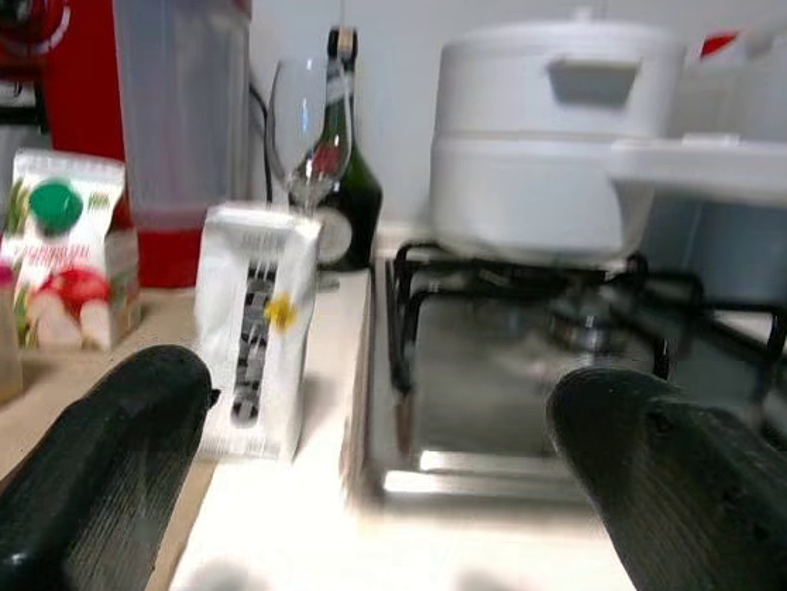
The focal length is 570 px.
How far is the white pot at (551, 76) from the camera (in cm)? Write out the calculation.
Real size ~ 16.5 cm
Opposite edges: (441, 76), (677, 78)
Size in the image = sqrt((677 - 441)**2 + (78 - 76)**2) = 236 px
Depth = focal length * real size / size in the image = 570 * 16.5 / 236 = 39.9 cm
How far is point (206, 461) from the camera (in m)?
0.217
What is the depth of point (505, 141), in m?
0.402
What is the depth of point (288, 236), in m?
0.202
